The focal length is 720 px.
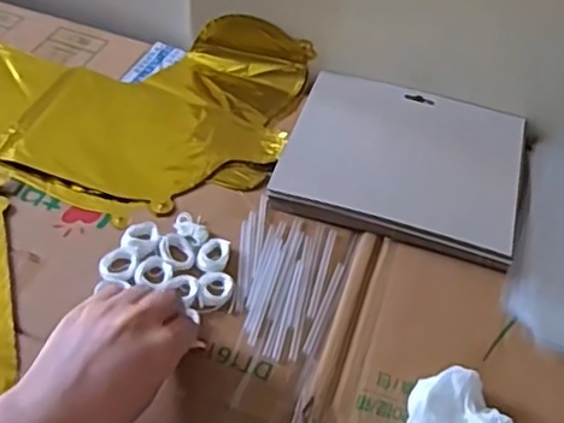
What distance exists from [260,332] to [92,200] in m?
0.179

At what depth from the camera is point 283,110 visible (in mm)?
657

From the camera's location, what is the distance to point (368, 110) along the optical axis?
2.097 feet

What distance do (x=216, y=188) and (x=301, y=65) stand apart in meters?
0.161

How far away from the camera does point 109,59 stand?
2.281ft

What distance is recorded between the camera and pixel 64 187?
584mm

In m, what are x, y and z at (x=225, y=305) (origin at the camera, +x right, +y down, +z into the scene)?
(-0.039, 0.065, 0.515)

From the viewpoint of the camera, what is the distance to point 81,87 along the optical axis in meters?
0.656

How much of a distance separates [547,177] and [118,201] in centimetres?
35.9

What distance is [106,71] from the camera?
2.242ft

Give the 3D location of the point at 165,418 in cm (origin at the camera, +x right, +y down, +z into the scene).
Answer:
(-7.3, 12.9, 46.9)

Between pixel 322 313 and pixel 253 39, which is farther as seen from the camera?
pixel 253 39

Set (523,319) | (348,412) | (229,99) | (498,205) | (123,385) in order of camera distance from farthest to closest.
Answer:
1. (229,99)
2. (498,205)
3. (523,319)
4. (348,412)
5. (123,385)

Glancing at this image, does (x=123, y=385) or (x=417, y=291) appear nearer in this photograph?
(x=123, y=385)

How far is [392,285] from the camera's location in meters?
0.540

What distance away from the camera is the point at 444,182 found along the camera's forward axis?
0.593 metres

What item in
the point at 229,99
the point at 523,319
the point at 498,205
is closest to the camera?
the point at 523,319

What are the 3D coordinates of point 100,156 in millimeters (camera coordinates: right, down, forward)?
(-150, -47, 600)

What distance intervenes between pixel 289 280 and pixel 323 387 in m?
0.085

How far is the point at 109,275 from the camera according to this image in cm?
52.0

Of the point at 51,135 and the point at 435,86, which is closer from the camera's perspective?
the point at 51,135

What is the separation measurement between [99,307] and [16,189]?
191 millimetres

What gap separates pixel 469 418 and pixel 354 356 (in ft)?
0.281
